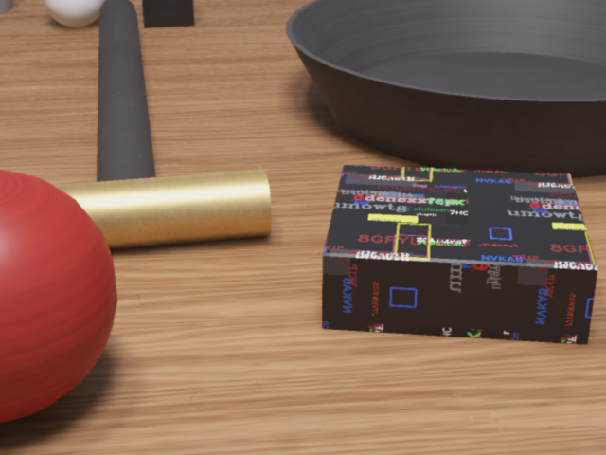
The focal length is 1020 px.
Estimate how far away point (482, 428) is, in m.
0.30
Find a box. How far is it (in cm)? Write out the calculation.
Location: (458, 255)
Edge pixels: (324, 244), (594, 260)
Size in the image = √((594 - 324)² + (260 - 244)²) = 270 px
Real size ≈ 8.7 cm
Depth = focal length × real size / size in the image = 1020 × 8.7 / 270 = 32.9 cm
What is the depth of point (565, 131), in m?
0.43
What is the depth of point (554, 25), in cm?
62.2
